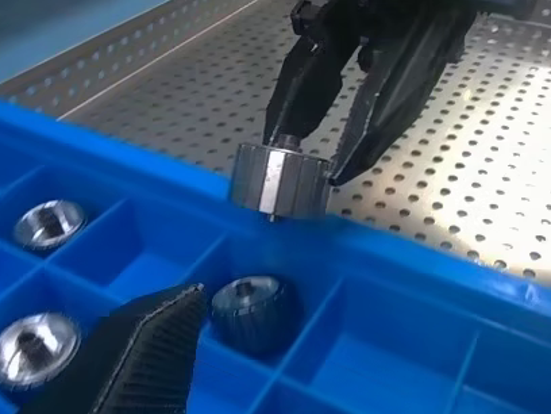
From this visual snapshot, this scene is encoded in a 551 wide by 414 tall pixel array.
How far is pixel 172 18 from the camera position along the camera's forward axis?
48.2 centimetres

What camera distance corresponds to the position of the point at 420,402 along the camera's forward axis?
0.202 meters

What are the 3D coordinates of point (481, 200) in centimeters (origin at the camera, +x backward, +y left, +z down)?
(-30.1, -12.0, -0.3)

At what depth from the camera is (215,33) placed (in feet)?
1.674

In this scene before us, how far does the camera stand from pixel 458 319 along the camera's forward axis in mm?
192

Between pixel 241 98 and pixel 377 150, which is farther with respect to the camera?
pixel 241 98

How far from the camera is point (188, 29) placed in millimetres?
497

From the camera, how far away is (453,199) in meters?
0.304

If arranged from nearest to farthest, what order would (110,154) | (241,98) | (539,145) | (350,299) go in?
(350,299) < (110,154) < (539,145) < (241,98)

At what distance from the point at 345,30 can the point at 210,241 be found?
0.358 feet

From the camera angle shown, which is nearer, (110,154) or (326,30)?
(326,30)

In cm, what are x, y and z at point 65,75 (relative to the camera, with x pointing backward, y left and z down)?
(-40.7, 15.2, -9.5)

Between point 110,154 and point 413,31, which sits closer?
point 413,31

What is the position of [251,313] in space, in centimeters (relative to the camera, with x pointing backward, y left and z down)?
(-21.8, 1.0, 4.4)

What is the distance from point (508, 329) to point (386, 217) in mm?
122

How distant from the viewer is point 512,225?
28.4 centimetres

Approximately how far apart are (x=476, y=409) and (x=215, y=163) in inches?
8.71

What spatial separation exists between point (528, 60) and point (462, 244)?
0.246 m

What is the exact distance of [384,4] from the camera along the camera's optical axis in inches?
8.32

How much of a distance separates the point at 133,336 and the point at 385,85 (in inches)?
5.53

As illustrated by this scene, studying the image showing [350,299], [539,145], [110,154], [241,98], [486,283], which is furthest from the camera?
[241,98]

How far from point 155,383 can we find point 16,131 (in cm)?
24.8

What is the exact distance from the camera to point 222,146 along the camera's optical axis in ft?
1.199
